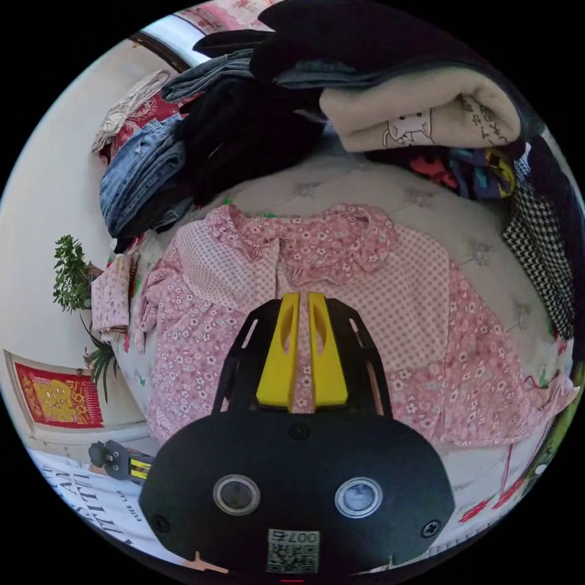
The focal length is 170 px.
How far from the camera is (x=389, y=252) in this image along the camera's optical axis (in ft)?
0.572

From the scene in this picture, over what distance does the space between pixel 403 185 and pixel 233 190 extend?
343 mm

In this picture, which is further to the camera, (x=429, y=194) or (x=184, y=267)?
(x=184, y=267)

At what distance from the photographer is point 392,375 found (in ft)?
0.475

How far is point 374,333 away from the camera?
164 millimetres

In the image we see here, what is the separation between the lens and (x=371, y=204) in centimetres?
20.5

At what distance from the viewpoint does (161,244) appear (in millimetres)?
417

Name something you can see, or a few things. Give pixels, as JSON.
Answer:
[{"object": "checkered cloth", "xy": [542, 262]}, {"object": "cream folded garment", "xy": [426, 123]}]

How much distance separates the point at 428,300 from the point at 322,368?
15.2cm

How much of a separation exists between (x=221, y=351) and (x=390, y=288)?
0.226 m

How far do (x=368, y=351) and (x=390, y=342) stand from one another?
0.341 feet

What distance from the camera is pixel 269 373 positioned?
2.66 inches

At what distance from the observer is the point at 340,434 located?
0.139 feet

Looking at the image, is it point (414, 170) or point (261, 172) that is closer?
point (414, 170)

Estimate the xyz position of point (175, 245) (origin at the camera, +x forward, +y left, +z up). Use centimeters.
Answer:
(29.3, 24.1, 10.8)

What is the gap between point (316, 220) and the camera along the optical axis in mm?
214

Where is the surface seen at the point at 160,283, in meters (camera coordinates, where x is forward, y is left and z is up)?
(0.300, 0.284, 0.032)
